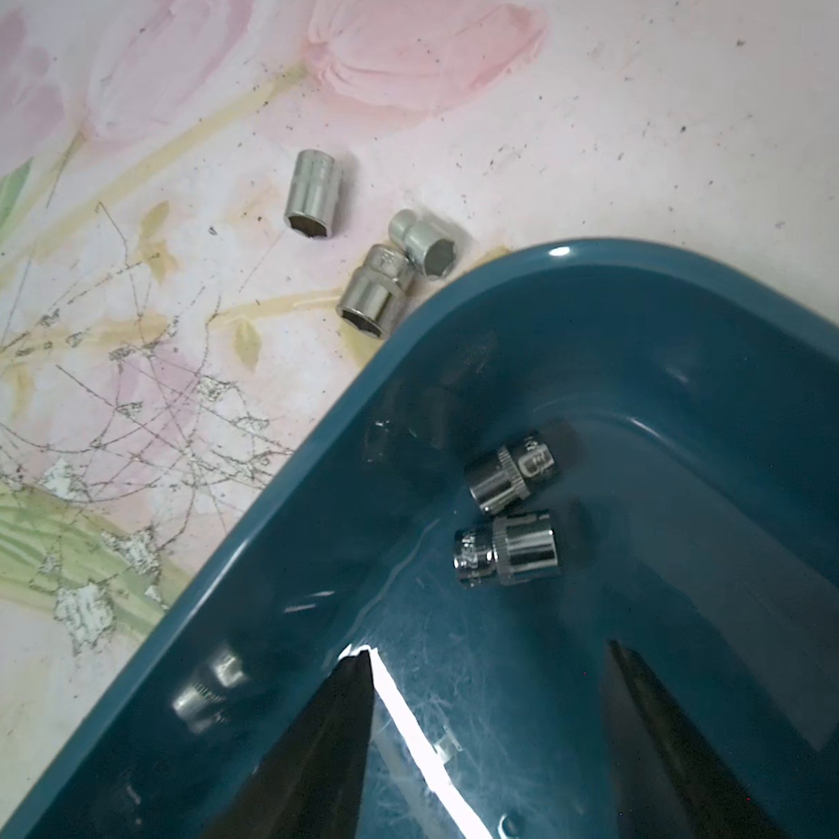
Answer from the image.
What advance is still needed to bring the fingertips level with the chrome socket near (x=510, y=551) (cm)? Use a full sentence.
Looking down the gripper's axis, the fingertips are behind the chrome socket near (x=510, y=551) by 3.8 cm.
